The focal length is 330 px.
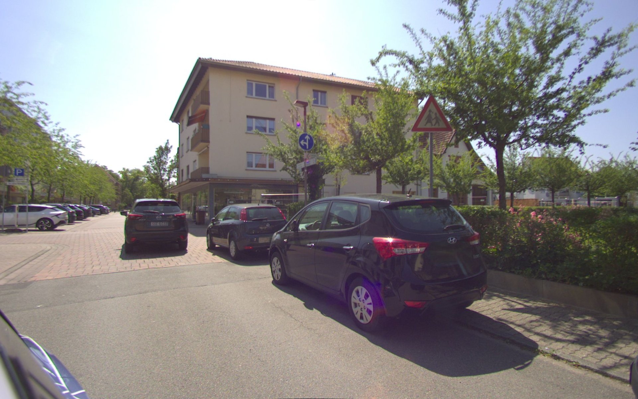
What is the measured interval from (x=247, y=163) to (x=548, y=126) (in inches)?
897

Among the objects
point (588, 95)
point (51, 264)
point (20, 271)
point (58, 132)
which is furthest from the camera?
point (58, 132)

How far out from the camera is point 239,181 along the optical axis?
84.9 ft

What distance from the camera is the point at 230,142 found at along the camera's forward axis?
2572cm

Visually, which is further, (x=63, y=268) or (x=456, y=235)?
(x=63, y=268)

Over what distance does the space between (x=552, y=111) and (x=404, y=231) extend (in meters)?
4.27

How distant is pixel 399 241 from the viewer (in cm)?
365

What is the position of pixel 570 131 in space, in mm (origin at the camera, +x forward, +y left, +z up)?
(5853, -4534, 1140)

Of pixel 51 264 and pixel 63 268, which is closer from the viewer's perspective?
pixel 63 268

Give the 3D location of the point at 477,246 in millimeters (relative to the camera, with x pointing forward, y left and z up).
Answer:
(3990, -1965, -558)

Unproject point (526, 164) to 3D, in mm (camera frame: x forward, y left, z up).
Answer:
(20822, -13360, 2057)

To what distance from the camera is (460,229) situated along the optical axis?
392 centimetres

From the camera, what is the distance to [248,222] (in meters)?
9.01

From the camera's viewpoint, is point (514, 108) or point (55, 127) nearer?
point (514, 108)

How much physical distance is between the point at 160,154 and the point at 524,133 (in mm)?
40189

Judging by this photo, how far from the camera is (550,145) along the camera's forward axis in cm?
594

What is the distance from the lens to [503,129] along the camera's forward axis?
18.4 ft

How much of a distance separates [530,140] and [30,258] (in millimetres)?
13303

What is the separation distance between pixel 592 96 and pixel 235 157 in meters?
22.9

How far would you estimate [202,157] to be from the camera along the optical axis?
29292 mm

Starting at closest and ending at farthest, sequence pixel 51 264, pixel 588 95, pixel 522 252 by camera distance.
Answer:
pixel 522 252
pixel 588 95
pixel 51 264

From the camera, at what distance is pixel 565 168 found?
71.3 ft

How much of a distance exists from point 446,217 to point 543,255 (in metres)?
1.92
